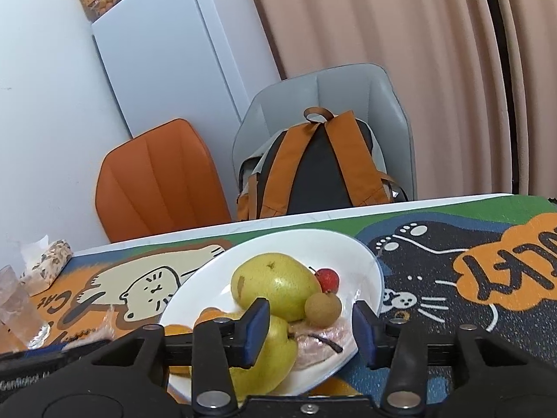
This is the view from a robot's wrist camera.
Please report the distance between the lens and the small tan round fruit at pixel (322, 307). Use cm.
22 cm
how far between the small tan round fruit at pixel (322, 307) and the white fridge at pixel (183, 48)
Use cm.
104 cm
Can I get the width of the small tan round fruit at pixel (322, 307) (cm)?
3 cm
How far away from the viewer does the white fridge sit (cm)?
91 cm
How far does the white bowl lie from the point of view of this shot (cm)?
32 cm
